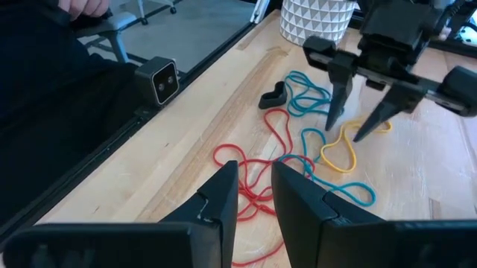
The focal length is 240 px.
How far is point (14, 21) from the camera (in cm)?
43.1
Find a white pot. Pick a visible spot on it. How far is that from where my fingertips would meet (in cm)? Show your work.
Where the fingertips would meet: at (260, 173), depth ≈ 10.9 cm
White pot: at (318, 18), depth ≈ 41.7 cm
Forward = object depth - fingertip depth = 41.7 - 10.9 = 30.8 cm
Right of the fingertips ≈ 13.0 cm
Down from the fingertips ≈ -21.6 cm
Distance = √(forward² + right² + down²) = √(30.8² + 13.0² + (-21.6)²) = 39.8 cm
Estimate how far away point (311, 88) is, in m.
0.368
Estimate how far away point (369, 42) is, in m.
0.252
